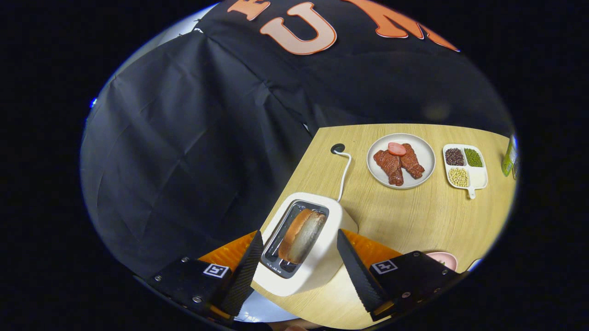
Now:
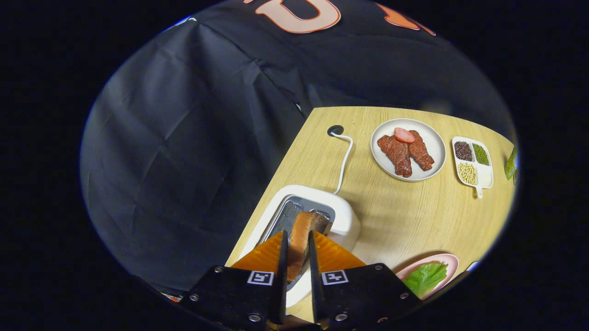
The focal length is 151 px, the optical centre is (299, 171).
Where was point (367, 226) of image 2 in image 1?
[364, 230]
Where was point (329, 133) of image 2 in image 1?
[332, 151]
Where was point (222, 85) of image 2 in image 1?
[236, 106]
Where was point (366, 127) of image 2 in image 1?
[364, 144]
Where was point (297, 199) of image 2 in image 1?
[302, 203]
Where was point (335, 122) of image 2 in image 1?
[337, 141]
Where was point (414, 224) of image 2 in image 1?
[407, 227]
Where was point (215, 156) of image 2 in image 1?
[229, 171]
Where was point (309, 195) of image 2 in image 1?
[313, 200]
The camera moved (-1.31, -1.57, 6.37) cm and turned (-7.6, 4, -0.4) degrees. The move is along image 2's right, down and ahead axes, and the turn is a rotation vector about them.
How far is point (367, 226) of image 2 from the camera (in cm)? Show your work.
Same point in image 1: (364, 230)
Lens distortion: too large to triangulate
Depth ≈ 28.4 cm
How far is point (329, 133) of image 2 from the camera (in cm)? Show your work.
Same point in image 1: (332, 151)
Lens distortion: too large to triangulate
Depth ≈ 48.1 cm
